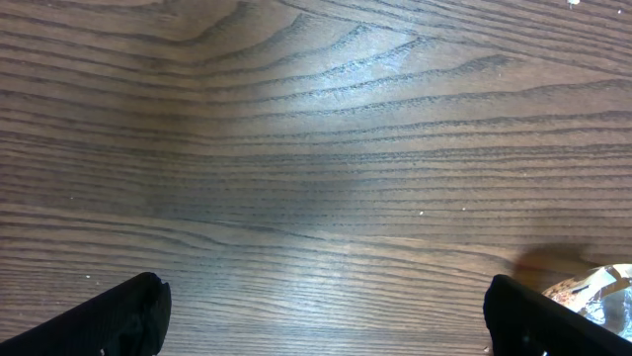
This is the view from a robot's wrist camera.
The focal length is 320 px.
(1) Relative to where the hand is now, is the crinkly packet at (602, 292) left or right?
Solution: Right, no doubt.
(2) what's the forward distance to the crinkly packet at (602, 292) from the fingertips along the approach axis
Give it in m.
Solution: Something like 0.081 m.
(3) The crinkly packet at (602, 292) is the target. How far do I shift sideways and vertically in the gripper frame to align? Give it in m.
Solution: Move the gripper 0.185 m to the right and 0.083 m down.
